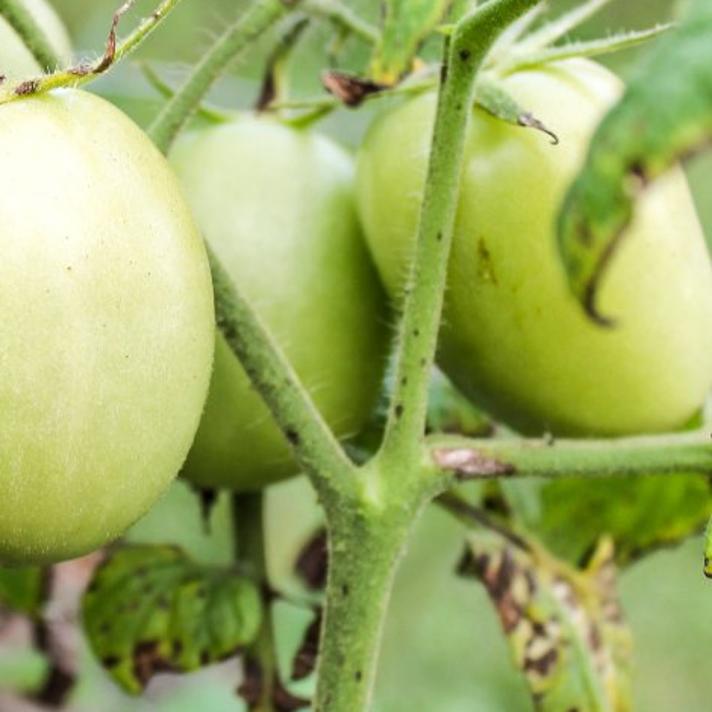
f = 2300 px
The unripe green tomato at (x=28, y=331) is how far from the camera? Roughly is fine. about 0.32 meters
